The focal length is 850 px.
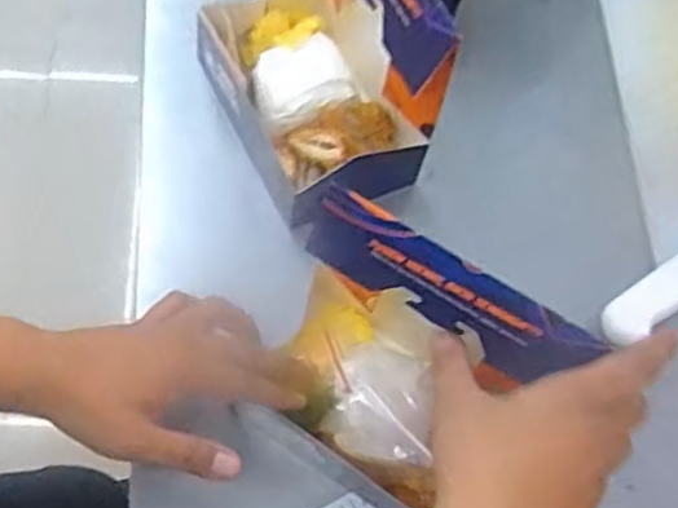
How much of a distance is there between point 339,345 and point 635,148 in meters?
0.30

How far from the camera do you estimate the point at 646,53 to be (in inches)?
29.33

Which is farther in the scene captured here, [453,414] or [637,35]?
[637,35]

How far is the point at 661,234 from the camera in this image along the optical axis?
658mm

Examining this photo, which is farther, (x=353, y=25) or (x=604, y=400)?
(x=353, y=25)

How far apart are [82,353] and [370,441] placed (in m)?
0.19

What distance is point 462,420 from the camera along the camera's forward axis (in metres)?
0.43

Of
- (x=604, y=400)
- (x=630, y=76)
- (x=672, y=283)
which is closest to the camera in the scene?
(x=604, y=400)

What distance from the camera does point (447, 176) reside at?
0.69m

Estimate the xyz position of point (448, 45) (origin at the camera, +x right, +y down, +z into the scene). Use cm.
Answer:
(6.5, -12.5, 55.1)

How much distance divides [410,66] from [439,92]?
3.8 cm

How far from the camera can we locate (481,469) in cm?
41.0

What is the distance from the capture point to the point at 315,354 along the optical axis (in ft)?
1.86

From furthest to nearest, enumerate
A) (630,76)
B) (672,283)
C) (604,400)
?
1. (630,76)
2. (672,283)
3. (604,400)

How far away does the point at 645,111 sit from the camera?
0.72m

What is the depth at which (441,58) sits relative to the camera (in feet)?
1.82

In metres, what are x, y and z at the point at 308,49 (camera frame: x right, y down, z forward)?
(-0.026, -0.153, 0.678)

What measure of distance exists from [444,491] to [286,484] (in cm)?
18.2

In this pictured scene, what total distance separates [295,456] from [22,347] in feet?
0.67

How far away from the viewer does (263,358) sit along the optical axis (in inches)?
20.60

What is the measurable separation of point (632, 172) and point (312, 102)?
0.25 m

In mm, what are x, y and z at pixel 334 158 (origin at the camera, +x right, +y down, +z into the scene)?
(-5, -65, 615)
